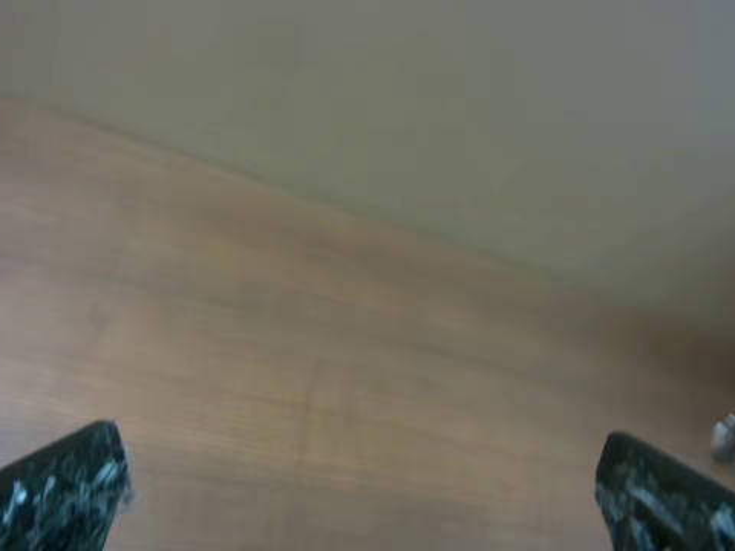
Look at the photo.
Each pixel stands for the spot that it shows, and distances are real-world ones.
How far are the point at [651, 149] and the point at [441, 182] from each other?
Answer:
Approx. 270 mm
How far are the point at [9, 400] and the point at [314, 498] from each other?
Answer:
Approx. 197 mm
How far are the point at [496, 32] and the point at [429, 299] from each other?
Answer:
Approx. 302 mm
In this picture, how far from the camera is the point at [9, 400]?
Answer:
Approx. 297 mm
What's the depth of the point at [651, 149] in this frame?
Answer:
Approx. 629 mm
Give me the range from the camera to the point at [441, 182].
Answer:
Approx. 648 mm
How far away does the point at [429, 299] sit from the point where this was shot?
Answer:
Approx. 564 mm
